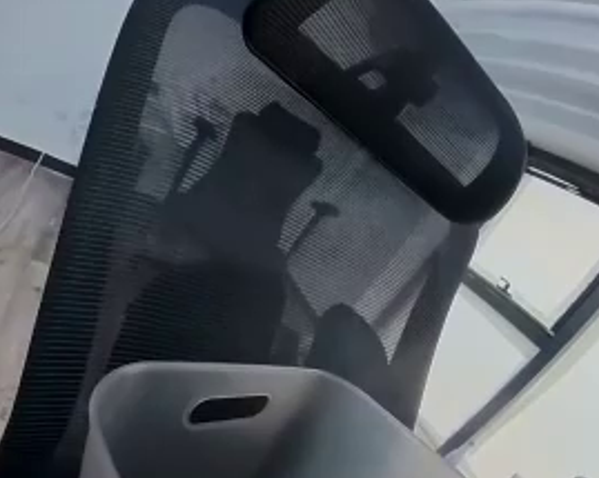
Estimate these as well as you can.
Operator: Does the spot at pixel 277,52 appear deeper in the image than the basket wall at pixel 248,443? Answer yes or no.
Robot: Yes.
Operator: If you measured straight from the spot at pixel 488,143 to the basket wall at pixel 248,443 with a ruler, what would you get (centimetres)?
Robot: 42.8
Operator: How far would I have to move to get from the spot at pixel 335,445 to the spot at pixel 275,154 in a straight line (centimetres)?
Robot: 28.3
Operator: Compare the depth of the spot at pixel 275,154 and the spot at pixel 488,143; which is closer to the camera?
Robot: spot at pixel 275,154
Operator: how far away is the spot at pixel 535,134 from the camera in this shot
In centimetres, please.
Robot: 173.8
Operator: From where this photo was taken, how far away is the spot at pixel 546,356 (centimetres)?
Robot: 126.6
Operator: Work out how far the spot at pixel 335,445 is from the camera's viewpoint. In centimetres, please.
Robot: 27.6
